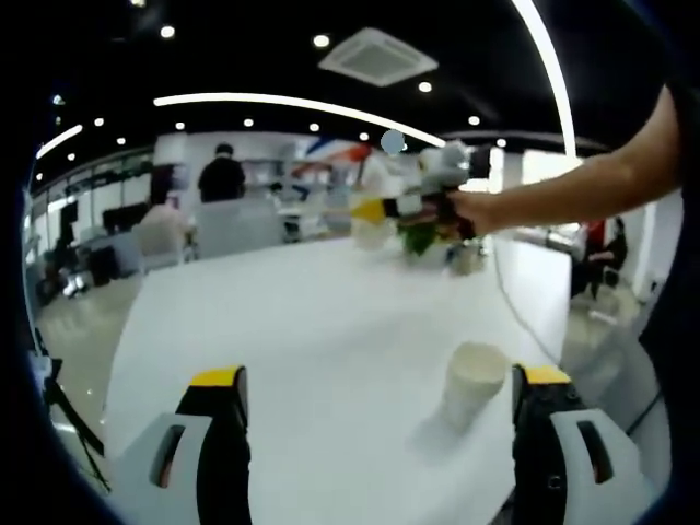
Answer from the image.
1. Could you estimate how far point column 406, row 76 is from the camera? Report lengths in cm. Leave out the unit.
193
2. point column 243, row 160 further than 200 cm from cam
Yes
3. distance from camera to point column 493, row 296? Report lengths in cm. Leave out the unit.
66
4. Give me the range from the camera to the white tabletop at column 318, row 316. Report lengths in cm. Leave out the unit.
52
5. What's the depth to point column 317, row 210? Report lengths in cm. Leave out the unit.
277
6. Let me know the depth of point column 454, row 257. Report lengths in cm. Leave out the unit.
90
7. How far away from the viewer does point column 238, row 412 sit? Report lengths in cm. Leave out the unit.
7
